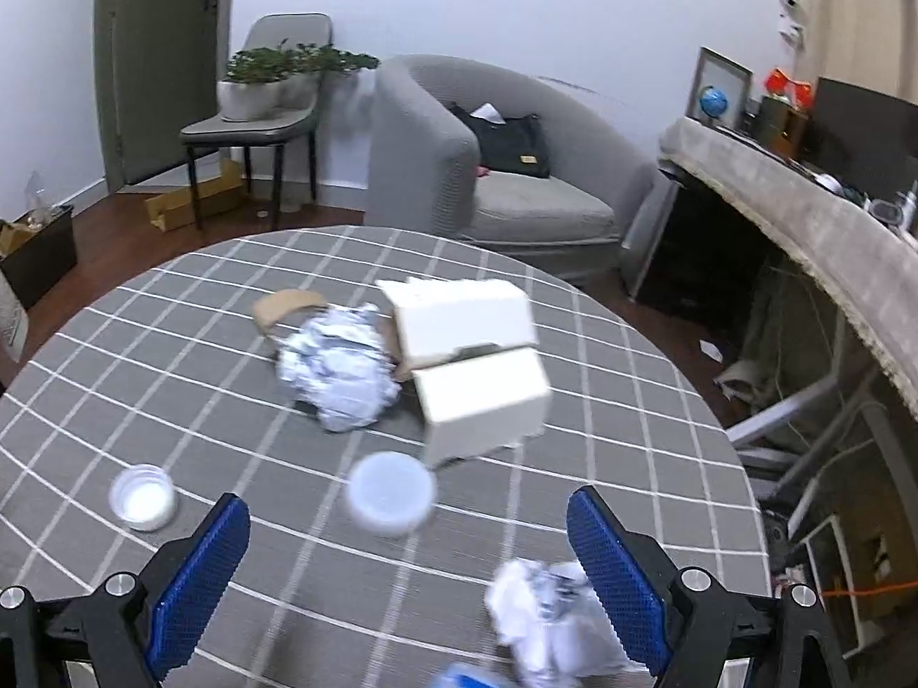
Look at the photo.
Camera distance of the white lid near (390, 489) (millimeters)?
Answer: Maybe 179 millimeters.
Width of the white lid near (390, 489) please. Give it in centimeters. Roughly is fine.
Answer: Maybe 4 centimeters.
